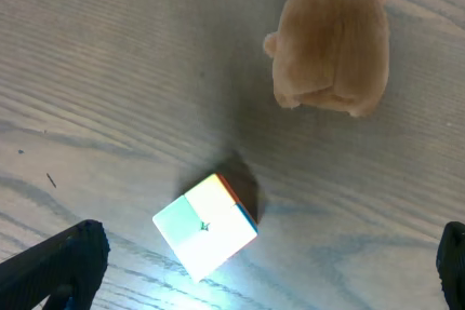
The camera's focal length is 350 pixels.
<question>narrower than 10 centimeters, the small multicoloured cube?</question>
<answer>yes</answer>
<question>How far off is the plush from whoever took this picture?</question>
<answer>22.7 centimeters</answer>
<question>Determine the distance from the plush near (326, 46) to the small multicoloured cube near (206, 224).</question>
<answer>13.7 centimeters</answer>
